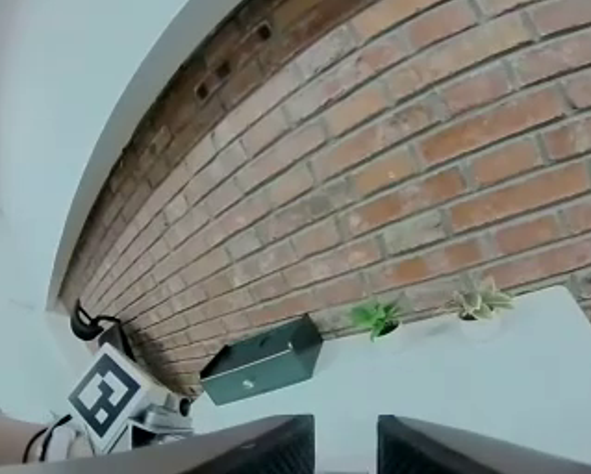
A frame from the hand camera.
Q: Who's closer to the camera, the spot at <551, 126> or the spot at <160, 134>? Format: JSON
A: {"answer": "spot at <551, 126>"}
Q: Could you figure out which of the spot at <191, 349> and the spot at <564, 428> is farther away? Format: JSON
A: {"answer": "spot at <191, 349>"}
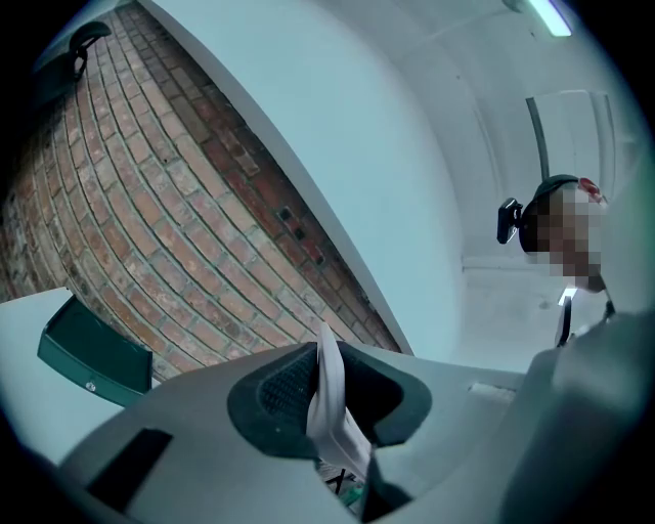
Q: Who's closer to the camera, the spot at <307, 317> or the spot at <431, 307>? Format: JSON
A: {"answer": "spot at <307, 317>"}
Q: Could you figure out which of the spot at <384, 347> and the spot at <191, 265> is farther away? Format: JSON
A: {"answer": "spot at <384, 347>"}
